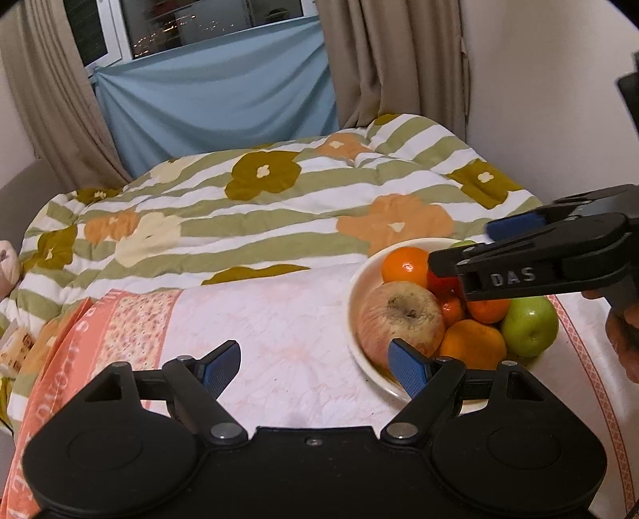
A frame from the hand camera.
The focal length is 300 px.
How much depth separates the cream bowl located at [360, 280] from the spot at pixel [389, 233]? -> About 370 millimeters
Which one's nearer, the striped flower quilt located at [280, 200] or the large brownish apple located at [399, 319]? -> The large brownish apple
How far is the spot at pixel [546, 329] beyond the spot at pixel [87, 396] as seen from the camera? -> About 112 millimeters
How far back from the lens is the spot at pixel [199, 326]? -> About 319 millimeters
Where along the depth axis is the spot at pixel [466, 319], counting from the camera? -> About 227 millimeters
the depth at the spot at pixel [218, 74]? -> About 1102 millimeters
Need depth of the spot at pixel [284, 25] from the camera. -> About 976 millimeters
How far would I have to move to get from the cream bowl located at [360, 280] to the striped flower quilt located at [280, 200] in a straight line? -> About 579 millimeters
